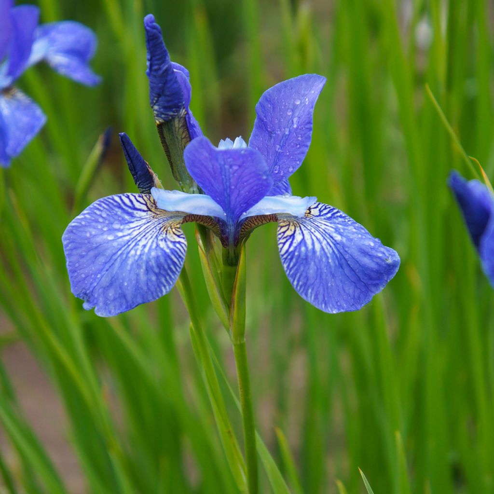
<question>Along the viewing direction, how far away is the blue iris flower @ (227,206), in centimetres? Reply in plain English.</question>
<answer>It's roughly 21.9 cm from the lens.</answer>
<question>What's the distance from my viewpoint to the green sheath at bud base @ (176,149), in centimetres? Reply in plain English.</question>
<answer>It's 22.4 cm away.</answer>
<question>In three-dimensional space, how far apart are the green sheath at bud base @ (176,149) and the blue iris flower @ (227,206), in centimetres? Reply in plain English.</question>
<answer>I'd say 2.0 cm.</answer>
